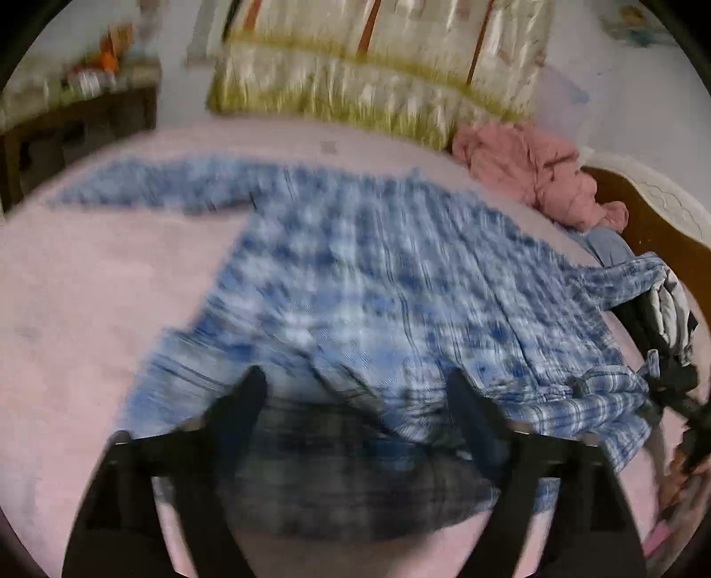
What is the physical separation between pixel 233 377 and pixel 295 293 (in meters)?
0.088

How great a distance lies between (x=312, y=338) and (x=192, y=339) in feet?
0.267

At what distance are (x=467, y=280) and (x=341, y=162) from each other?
42.1 centimetres

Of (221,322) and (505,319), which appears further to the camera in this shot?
(505,319)

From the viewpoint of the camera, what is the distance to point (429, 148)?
107.2cm

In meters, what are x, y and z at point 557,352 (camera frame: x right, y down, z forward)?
(0.227, 0.062, 0.237)

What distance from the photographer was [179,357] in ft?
0.452

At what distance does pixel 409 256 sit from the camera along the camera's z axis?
29.9 cm

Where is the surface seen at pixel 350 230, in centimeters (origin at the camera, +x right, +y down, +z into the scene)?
(-0.3, -7.7, 31.0)

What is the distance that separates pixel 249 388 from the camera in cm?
8.9

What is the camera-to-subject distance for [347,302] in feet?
0.702

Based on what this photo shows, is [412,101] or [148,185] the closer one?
[148,185]

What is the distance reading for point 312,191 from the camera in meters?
0.376

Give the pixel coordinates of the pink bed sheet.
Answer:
(89, 311)

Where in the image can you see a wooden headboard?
[645,214]

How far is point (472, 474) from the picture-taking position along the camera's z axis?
127 millimetres

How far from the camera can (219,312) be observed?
0.176 m

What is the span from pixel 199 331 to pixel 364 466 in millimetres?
130

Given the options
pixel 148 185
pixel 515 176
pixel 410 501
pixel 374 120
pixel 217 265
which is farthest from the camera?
pixel 374 120
